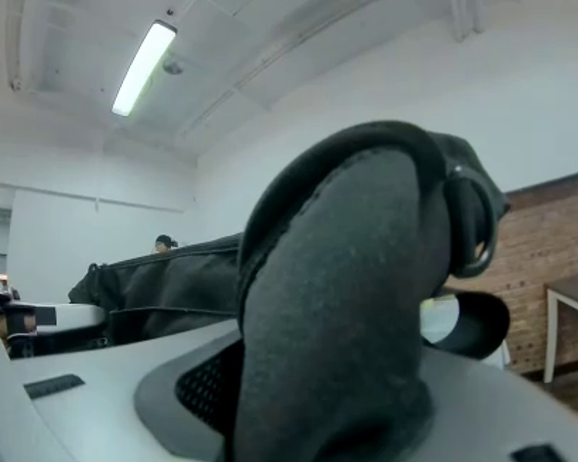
Is the point at 122,170 or the point at 209,86 the nearer one?
A. the point at 209,86
B. the point at 122,170

A.

What's the extra depth of the point at 250,175 beyond the point at 479,157?
A. 2.18 m
B. 1.30 m

B.

Along the viewing direction, how far away is the point at 201,126?
A. 7.14 m
B. 2.52 m
C. 1.50 m
D. 4.24 m

B.

What distance separates the point at 198,154 from the camera?
A. 6.34 m
B. 3.16 m
C. 12.74 m

B.

Give the depth of the point at 154,103 relative to the camera.
A. 2.05 m
B. 3.05 m

A.

I want to know how far the point at 122,170 is from the point at 201,126.
A. 2.27 m
B. 1.23 m

B.

If you stretched a string from the point at 209,86 straight to the point at 154,103, how long would it be?
A. 0.50 m
B. 0.75 m

B.

